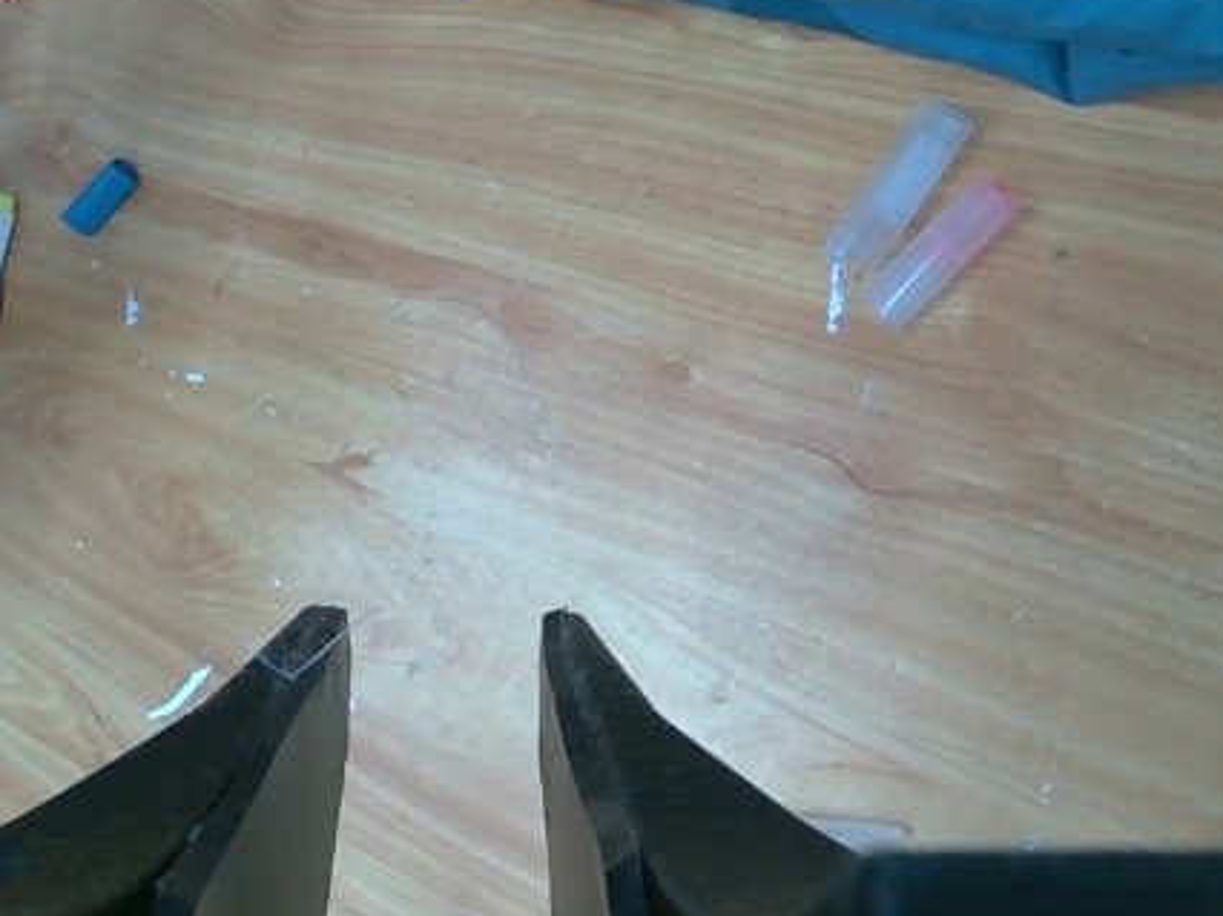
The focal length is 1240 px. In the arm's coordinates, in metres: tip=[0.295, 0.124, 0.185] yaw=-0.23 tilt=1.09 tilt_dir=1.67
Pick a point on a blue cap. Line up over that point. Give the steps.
Blue cap: at (96, 205)
Where the gripper would land: (852, 638)
Gap right in the image ≈ -0.263 m
Gap up in the image ≈ 0.154 m
Image right, in the arm's axes = (cos(yaw), sin(yaw)) = (cos(-0.23), sin(-0.23)) = (0.974, -0.228)
Image up, in the arm's axes = (-sin(yaw), cos(yaw)) = (0.228, 0.974)
Move = gap right * image right + gap up * image up = -0.263 * (0.974, -0.228) + 0.154 * (0.228, 0.974) = (-0.221, 0.210) m
New position = tip + move = (0.295, 0.124) + (-0.221, 0.210) = (0.074, 0.334) m
Distance to move = sqrt((-0.221)^2 + 0.210^2) = 0.305 m
Lined up already (within 0.02 m)? 0.305 >= 0.02, so no
